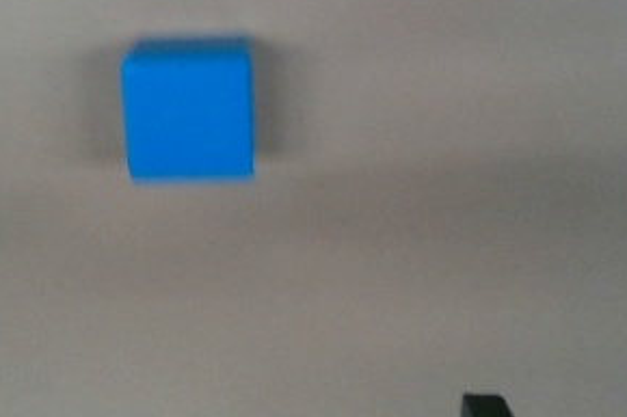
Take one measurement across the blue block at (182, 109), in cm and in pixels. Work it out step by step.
True size ~ 4.9 cm
Edges: (125, 112), (252, 107)
Size in pixels = sqrt((252 - 125)**2 + (112 - 107)**2) = 127 px
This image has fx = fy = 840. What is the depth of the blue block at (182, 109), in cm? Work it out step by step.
Depth = focal length * true size / size in pixels = 840 * 4.9 / 127 = 32.4 cm
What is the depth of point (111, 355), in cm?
40.8
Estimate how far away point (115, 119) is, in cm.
37.6
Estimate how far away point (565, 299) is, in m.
0.407
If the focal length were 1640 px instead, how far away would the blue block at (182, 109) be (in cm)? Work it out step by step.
Depth = focal length * true size / size in pixels = 1640 * 4.9 / 127 = 63.3 cm
